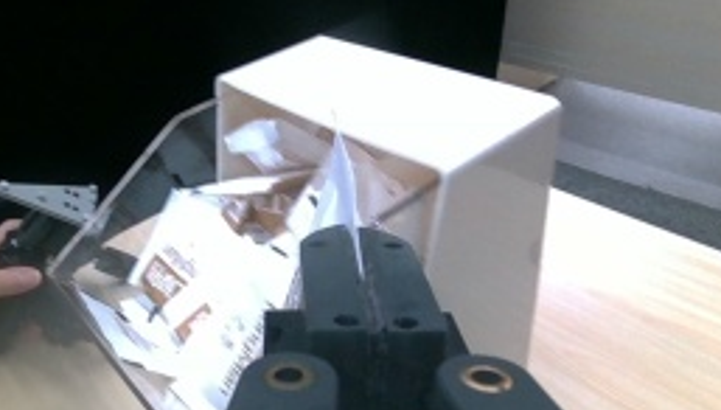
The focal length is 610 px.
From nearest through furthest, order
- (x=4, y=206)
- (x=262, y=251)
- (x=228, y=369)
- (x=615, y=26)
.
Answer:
(x=228, y=369) < (x=262, y=251) < (x=4, y=206) < (x=615, y=26)

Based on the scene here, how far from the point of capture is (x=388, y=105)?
241 mm

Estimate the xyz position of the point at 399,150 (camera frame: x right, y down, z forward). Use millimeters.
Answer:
(13, -18, 211)

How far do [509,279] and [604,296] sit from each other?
279mm

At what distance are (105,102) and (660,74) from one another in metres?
1.49

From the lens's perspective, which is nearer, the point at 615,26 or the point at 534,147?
the point at 534,147

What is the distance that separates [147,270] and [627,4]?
5.739 feet

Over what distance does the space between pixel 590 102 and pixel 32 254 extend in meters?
1.79

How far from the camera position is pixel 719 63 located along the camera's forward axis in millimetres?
1634

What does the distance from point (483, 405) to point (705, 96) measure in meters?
1.87

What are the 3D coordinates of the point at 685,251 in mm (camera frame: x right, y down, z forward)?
(270, 40, 539)

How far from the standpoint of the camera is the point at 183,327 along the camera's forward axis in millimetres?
238

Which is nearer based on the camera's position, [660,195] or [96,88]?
[96,88]

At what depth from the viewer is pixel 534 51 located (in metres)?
1.98

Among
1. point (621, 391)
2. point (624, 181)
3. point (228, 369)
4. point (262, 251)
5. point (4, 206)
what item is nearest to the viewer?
point (228, 369)

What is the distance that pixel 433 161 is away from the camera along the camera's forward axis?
0.662 feet

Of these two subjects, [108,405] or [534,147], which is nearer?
[534,147]

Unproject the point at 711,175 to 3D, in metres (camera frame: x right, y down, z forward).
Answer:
(0.946, -0.076, 1.769)

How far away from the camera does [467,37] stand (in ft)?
4.45

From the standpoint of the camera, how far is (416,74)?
0.867 ft

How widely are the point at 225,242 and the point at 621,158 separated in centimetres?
188.1

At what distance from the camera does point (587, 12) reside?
180.8 centimetres

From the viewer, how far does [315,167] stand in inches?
10.84
